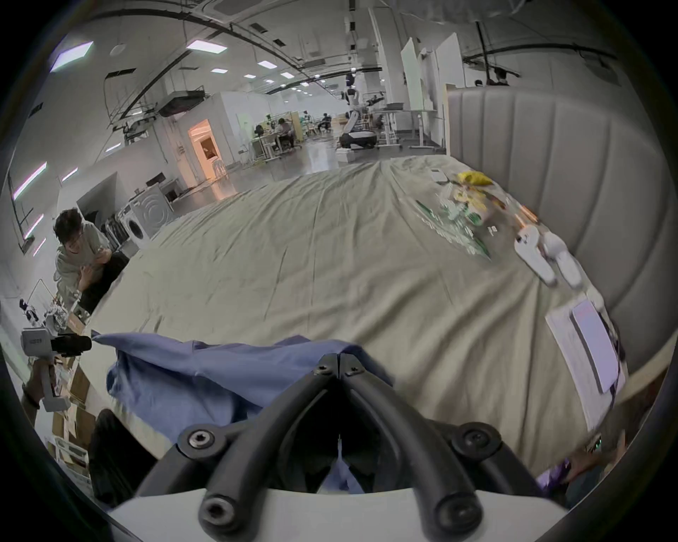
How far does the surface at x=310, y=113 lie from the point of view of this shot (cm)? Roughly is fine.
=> roughly 536cm
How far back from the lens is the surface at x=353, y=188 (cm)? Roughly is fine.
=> roughly 65cm
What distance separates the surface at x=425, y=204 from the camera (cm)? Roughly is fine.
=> roughly 47cm
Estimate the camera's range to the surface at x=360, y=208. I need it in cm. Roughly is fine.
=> roughly 53cm
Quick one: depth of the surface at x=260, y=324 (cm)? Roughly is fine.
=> roughly 31cm
